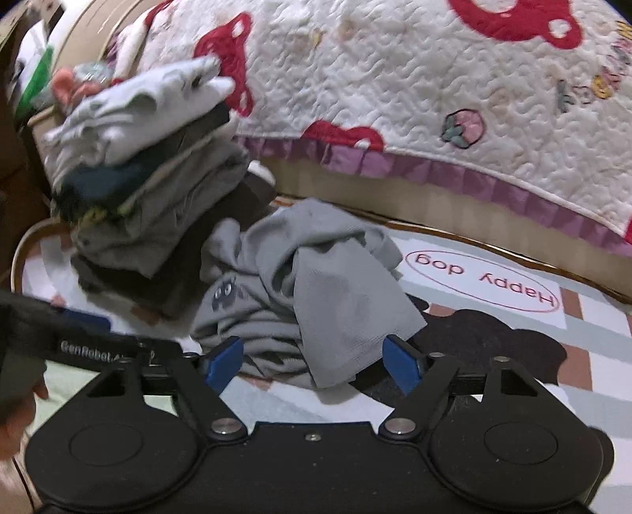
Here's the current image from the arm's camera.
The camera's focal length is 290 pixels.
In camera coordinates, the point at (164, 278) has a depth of 35.3cm.
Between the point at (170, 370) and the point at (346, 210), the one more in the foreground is the point at (170, 370).
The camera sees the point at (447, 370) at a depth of 8.2cm.
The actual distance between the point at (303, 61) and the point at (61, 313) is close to 49.8cm.
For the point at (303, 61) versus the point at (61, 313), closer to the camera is the point at (61, 313).
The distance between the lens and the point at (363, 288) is 28.2cm.
